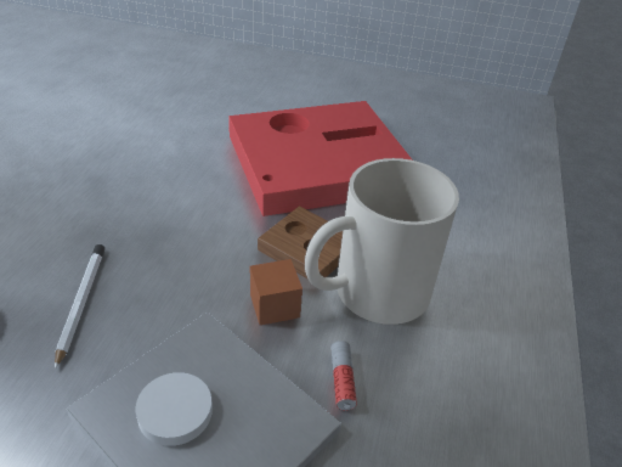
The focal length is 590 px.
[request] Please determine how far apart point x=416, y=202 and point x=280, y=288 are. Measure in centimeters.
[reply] Approximately 13.3 centimetres
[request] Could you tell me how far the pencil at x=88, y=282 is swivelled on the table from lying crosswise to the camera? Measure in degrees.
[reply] Approximately 89°
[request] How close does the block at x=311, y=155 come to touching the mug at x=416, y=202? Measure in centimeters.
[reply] Approximately 7.7 centimetres
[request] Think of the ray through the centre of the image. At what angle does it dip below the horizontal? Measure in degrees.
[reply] Approximately 41°
